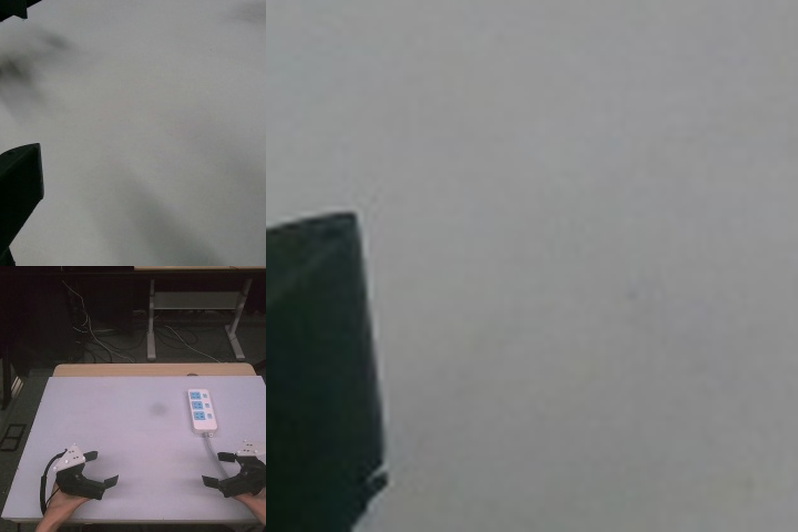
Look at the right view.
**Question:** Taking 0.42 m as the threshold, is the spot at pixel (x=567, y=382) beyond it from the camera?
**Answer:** Nope

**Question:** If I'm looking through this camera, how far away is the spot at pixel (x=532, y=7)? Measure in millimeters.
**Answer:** 243 mm

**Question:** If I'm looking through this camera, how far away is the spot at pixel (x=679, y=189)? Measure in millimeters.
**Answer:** 208 mm

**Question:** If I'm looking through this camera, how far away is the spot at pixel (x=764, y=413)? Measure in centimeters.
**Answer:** 17.6 cm

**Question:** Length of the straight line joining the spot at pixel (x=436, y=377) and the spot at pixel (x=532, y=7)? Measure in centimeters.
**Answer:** 9.6 cm

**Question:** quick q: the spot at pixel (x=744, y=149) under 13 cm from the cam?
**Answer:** Nope

